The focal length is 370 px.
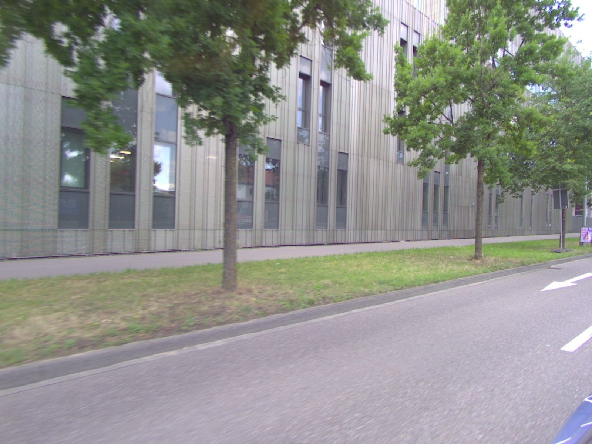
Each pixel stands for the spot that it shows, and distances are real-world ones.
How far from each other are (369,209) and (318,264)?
31.2ft

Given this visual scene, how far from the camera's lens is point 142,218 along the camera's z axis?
12000mm

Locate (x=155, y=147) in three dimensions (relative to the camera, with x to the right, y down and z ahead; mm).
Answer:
(-4659, -2369, 12236)

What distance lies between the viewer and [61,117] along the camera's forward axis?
34.6 feet

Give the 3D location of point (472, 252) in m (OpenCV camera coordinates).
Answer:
(7.33, 1.21, 15.17)

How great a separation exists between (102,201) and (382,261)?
28.7 ft

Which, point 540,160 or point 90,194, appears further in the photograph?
point 540,160

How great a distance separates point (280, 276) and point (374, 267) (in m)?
3.13

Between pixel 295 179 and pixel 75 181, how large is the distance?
27.2 ft

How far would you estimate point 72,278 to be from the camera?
7530 millimetres

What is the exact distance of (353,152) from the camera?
18395 millimetres

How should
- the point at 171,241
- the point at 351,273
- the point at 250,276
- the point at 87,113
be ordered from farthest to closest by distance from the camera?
the point at 171,241
the point at 351,273
the point at 250,276
the point at 87,113

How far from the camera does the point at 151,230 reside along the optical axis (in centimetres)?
1222

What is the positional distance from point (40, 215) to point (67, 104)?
7386 mm

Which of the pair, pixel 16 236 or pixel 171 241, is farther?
pixel 171 241

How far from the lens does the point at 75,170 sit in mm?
10985

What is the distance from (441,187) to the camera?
24.0 m

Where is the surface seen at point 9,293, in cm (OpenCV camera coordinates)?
(-484, 116, 629)

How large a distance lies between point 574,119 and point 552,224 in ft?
87.4

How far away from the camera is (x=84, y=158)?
11071mm

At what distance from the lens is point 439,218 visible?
78.4 feet

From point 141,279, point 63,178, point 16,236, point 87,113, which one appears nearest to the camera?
point 87,113
